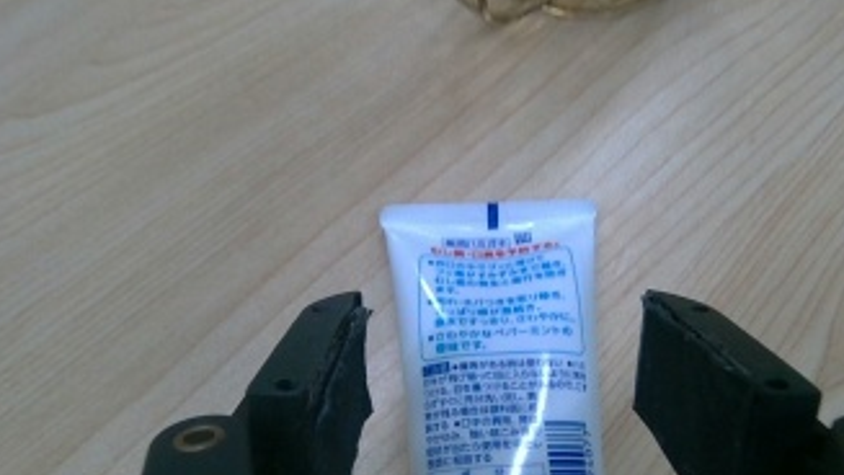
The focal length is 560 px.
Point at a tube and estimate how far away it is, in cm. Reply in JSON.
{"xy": [496, 380], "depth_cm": 13.2}
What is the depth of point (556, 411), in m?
0.13
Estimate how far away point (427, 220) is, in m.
0.16
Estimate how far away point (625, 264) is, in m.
0.17
